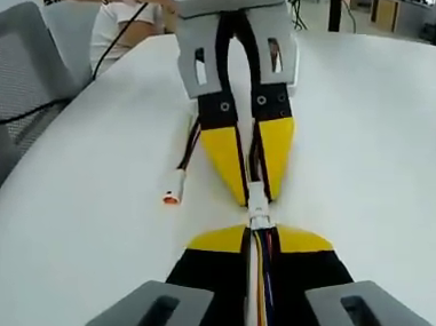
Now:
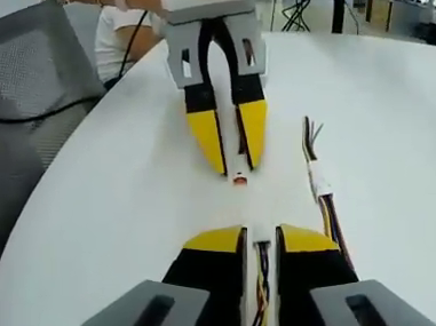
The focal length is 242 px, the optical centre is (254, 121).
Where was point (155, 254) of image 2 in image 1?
[84, 266]
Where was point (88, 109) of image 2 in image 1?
[62, 110]
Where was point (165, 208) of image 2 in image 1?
[101, 220]
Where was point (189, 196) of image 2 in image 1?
[126, 209]
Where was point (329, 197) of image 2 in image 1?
[275, 225]
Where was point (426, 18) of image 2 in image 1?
[432, 20]
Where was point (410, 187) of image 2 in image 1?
[384, 217]
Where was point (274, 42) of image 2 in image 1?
hidden
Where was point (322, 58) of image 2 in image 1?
[308, 58]
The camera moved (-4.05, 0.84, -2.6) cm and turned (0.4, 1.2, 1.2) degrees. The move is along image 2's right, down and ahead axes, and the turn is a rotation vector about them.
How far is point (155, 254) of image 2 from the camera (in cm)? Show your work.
In image 1: (84, 266)
Lens distortion: too large to triangulate
Estimated depth ≈ 12.0 cm
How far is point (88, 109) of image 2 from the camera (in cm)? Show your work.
In image 1: (62, 110)
Lens distortion: too large to triangulate
Estimated depth ≈ 27.5 cm
